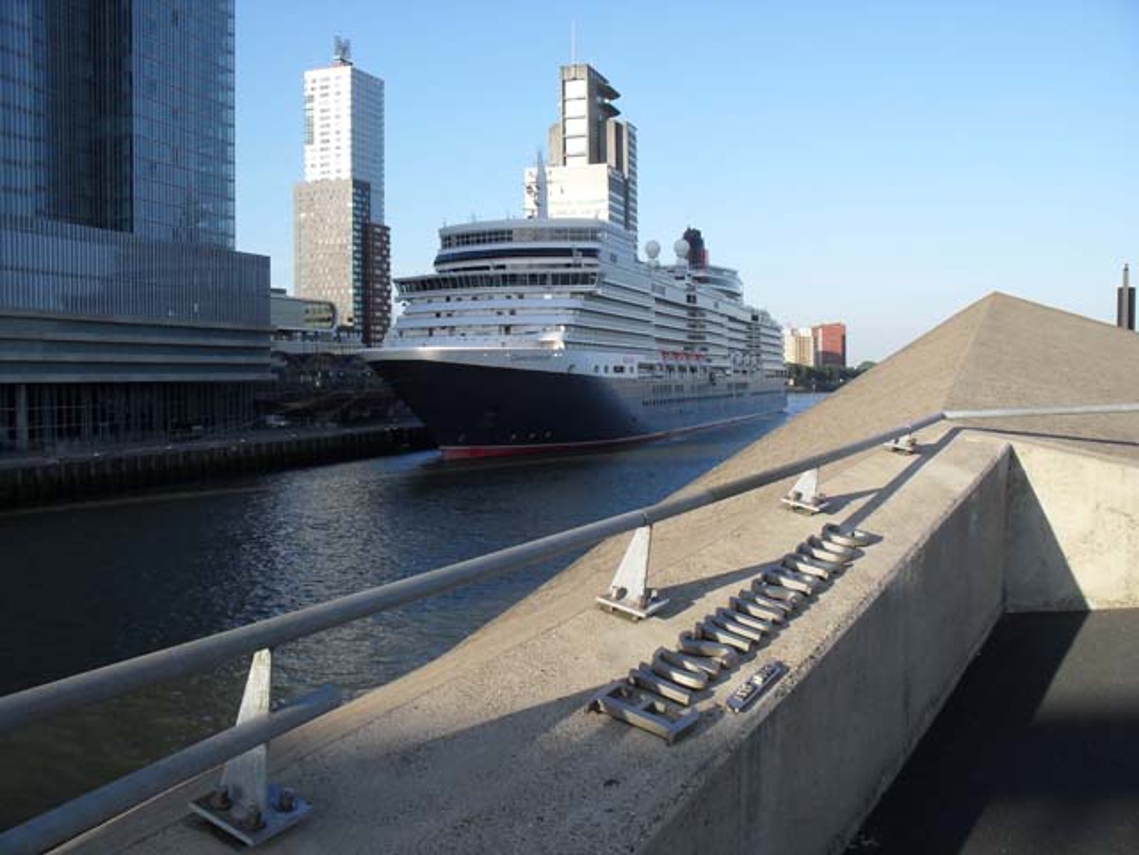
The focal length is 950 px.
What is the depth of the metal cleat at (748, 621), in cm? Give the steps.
Endpoints: (715, 612), (772, 631)
True span ≈ 25.0 cm
Apparent span = sqrt((772 - 715)^2 + (631 - 612)^2) = 60 px
Depth = focal length * true span / apparent span = 950 * 25.0 / 60 = 395.8 cm
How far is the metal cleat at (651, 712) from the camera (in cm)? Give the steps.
Endpoints: (597, 695), (691, 729)
True span ≈ 33.0 cm
Apparent span = sqrt((691 - 597)^2 + (729 - 695)^2) = 100 px
Depth = focal length * true span / apparent span = 950 * 33.0 / 100 = 313.5 cm
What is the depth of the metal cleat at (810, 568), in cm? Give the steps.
Endpoints: (784, 558), (832, 576)
True span ≈ 24.7 cm
Apparent span = sqrt((832 - 784)^2 + (576 - 558)^2) = 51 px
Depth = focal length * true span / apparent span = 950 * 24.7 / 51 = 460.1 cm
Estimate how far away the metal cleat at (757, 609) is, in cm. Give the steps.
Endpoints: (732, 596), (782, 622)
True span ≈ 24.0 cm
Apparent span = sqrt((782 - 732)^2 + (622 - 596)^2) = 56 px
Depth = focal length * true span / apparent span = 950 * 24.0 / 56 = 407.1 cm
